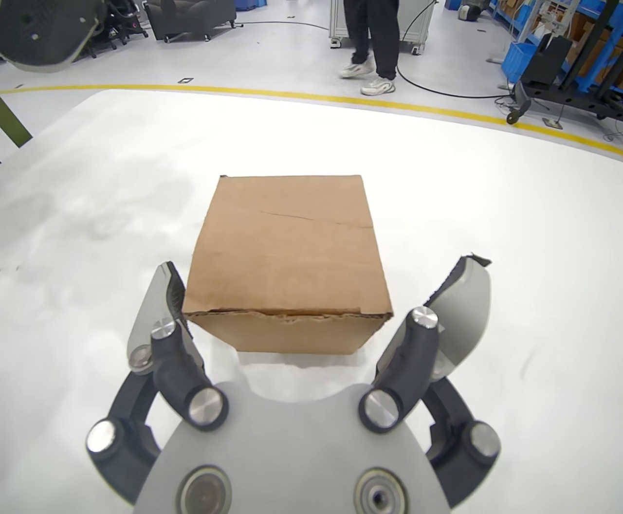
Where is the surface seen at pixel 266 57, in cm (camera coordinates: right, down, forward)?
(-36.1, -206.2, 240.7)

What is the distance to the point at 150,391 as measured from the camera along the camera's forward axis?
0.081 meters

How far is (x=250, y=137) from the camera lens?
0.307 metres

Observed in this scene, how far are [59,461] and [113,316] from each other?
9.7 centimetres

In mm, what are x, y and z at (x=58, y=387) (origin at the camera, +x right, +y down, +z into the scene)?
(-172, 96, 157)

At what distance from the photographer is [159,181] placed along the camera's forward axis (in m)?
0.270

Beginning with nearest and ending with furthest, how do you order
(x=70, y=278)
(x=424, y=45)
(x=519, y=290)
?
(x=519, y=290)
(x=70, y=278)
(x=424, y=45)

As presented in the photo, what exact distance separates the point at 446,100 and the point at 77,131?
2.229m

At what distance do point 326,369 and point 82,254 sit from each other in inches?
9.65

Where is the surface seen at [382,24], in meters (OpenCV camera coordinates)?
(0.593, -1.646, 1.577)

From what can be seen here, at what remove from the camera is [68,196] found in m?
0.265

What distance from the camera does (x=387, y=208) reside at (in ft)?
0.763

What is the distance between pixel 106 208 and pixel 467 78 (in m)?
2.822

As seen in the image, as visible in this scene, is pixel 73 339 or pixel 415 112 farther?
pixel 415 112

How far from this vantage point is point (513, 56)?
1874mm

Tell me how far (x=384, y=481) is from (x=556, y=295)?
0.232 m

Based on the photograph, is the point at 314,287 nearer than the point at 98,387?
Yes

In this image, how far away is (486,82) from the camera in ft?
6.175

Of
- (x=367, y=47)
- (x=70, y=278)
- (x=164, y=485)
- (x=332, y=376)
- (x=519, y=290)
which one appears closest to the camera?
(x=164, y=485)

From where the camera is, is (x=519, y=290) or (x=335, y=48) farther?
(x=335, y=48)

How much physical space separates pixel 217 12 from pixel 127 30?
1530mm

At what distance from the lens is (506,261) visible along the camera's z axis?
19.5 cm

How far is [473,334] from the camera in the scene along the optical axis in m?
0.078
